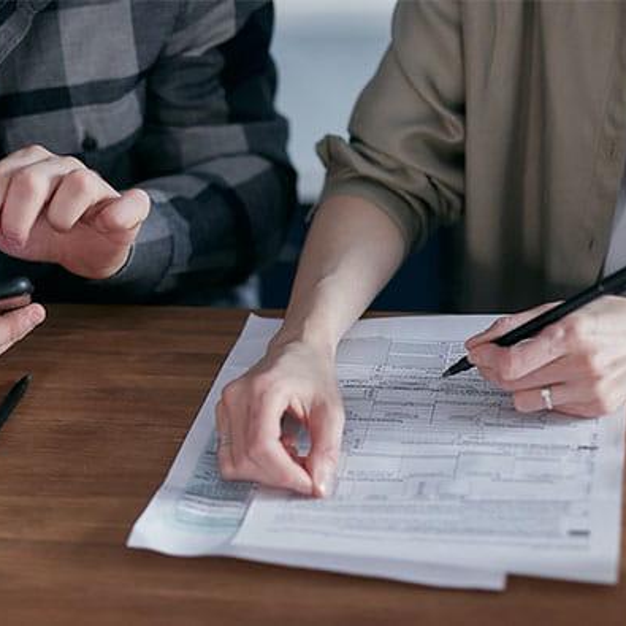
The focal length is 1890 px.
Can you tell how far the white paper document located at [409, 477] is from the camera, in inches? Roughly 39.5 inches.
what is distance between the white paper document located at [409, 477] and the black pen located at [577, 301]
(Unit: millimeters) Roughly 141 millimeters.
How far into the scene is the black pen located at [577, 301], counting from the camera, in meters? Roughly 1.044 meters.
